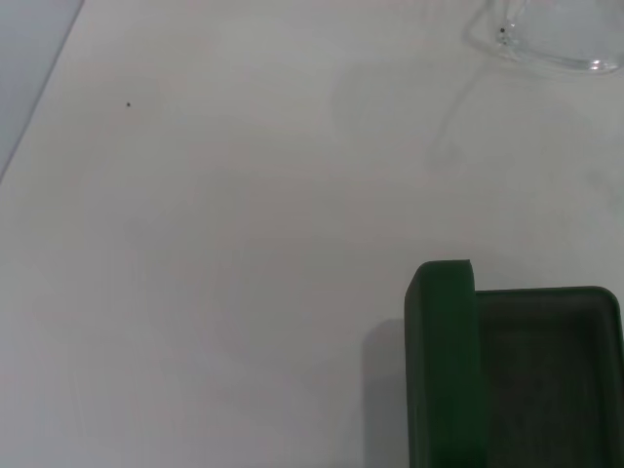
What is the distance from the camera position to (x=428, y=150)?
308 millimetres

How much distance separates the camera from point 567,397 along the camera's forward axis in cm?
25.3

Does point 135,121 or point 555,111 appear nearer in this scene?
point 555,111

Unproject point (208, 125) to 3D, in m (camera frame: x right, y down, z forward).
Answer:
(-0.058, -0.066, 0.353)

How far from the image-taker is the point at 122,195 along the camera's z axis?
355mm

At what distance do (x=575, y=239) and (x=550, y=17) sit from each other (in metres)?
0.121

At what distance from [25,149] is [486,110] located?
28.3cm

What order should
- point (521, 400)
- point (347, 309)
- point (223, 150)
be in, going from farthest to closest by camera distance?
point (223, 150)
point (347, 309)
point (521, 400)

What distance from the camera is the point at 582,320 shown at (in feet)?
0.851

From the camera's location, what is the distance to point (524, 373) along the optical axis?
0.841 feet

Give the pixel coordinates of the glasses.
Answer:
[546,40]

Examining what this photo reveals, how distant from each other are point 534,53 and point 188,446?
0.265 meters

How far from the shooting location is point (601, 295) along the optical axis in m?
0.255

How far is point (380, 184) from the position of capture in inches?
12.20

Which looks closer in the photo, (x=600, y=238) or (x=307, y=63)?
(x=600, y=238)

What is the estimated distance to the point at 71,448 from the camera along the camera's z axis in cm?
31.4

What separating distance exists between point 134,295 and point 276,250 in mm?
85

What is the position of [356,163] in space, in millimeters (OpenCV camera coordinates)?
(27, -39, 317)
